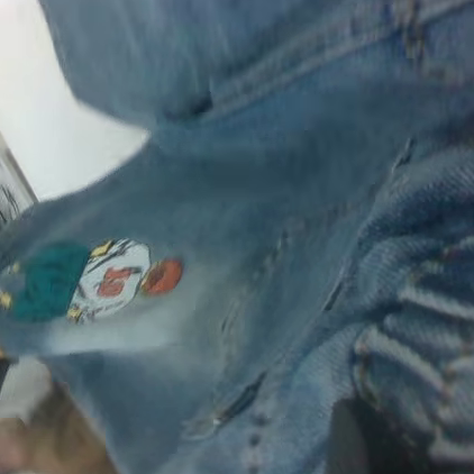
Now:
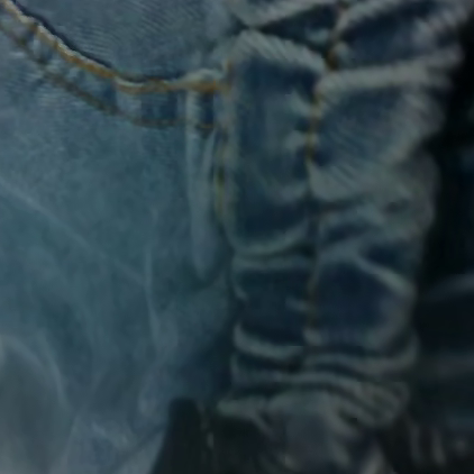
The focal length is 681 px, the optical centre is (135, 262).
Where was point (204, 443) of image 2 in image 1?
on the gripper
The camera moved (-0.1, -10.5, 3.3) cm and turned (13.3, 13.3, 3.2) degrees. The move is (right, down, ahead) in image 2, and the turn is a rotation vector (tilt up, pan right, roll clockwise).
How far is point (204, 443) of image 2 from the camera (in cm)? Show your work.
Match in image 1: it moves with the camera, so can't triangulate
Estimated depth ≈ 10.6 cm
